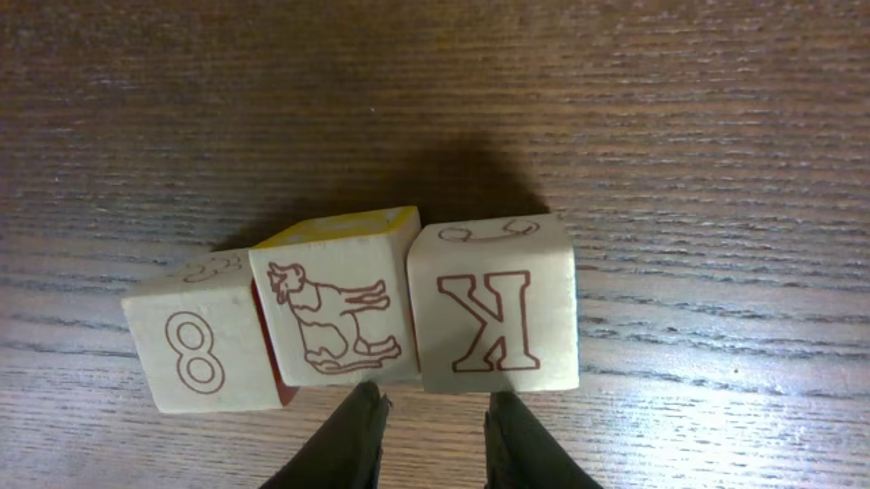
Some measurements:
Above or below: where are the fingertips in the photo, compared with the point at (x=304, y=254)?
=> In the photo, the fingertips are below the point at (x=304, y=254).
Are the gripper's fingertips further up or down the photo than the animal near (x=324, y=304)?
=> In the photo, the gripper's fingertips appear further down.
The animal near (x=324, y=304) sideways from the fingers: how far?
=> Should be 20 mm left.
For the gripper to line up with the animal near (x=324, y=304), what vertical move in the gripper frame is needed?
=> Moving 25 mm up aligns it.
